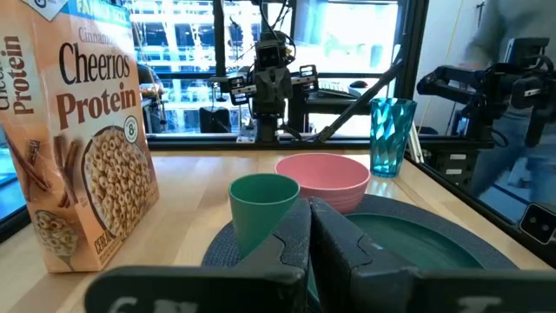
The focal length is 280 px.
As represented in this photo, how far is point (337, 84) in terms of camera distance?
55.60 inches

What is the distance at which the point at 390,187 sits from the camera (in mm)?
548

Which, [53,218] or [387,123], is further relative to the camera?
[387,123]

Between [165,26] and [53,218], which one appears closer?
[53,218]

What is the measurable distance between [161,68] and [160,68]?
10 mm

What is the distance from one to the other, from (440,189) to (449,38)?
3.376 metres

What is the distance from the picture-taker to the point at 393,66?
69.9 centimetres

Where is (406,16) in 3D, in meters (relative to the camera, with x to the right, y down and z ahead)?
(0.302, -0.344, 0.671)

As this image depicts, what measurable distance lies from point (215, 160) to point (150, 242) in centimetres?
32.1

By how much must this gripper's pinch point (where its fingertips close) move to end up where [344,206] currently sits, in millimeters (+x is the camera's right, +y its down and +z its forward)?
(80, 47, 288)

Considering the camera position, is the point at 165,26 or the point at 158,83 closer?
the point at 158,83

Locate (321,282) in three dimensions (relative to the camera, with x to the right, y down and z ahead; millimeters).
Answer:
(12, 36, 84)

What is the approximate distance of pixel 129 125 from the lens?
0.390 meters

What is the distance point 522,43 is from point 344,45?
2909mm

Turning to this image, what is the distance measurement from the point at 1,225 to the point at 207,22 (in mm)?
3260

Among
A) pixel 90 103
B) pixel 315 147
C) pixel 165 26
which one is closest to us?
pixel 90 103

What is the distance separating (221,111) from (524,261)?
297.8cm

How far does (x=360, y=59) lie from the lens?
3.398m

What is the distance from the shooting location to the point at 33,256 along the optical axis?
0.345 meters

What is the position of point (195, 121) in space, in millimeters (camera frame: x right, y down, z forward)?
(-1033, -465, 3393)

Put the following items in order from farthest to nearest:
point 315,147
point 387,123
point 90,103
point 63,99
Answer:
point 315,147, point 387,123, point 90,103, point 63,99

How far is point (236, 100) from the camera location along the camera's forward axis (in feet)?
1.953

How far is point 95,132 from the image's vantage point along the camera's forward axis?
0.317 meters

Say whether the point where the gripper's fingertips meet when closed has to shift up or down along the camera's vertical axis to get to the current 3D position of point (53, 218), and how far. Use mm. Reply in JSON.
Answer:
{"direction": "down", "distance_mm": 42}

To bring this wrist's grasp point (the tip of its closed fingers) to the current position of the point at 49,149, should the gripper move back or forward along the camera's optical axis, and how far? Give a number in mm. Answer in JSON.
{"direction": "forward", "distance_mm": 152}

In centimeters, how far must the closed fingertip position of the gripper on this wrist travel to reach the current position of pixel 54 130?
27.3

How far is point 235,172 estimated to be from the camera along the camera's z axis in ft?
1.999
